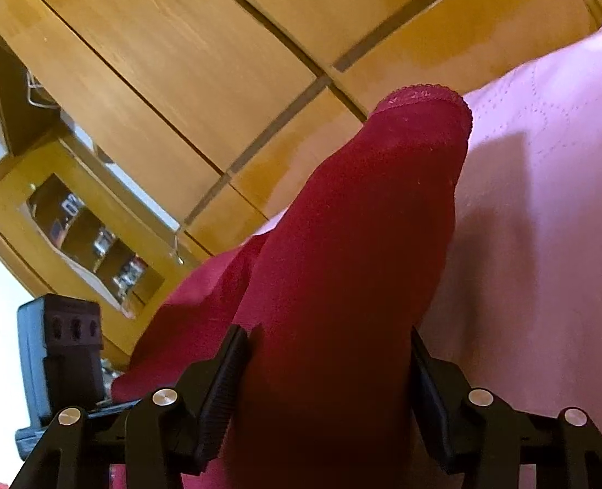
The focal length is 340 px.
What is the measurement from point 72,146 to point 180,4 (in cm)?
226.7

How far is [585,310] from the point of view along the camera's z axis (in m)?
0.09

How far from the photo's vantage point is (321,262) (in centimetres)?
11.9

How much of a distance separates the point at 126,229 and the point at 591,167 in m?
2.50

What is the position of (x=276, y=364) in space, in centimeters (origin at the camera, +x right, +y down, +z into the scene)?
(-0.8, 3.8, 10.3)

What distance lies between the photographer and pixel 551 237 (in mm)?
131

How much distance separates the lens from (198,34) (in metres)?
0.47

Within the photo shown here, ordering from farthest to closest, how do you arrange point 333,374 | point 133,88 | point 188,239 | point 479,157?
point 188,239, point 133,88, point 479,157, point 333,374

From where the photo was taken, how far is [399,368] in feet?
0.33

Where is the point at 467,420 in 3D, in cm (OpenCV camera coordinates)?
(4.1, 4.4, 6.9)

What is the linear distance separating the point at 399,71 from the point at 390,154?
342 mm

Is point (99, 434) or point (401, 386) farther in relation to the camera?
point (401, 386)

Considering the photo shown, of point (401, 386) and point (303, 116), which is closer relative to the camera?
point (401, 386)

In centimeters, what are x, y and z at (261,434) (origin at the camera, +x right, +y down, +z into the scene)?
(-1.3, 5.8, 9.2)

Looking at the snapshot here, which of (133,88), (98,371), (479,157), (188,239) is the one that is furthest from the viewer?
(188,239)

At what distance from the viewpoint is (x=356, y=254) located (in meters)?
0.12

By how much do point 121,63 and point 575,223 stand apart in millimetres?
794

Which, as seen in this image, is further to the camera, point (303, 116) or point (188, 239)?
point (188, 239)

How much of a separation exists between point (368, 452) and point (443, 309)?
3.77 inches

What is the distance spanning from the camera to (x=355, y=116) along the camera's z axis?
1.597 feet

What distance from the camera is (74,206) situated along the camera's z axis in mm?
2669

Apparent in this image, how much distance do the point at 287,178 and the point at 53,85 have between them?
0.81 m

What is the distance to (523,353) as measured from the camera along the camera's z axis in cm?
10.7
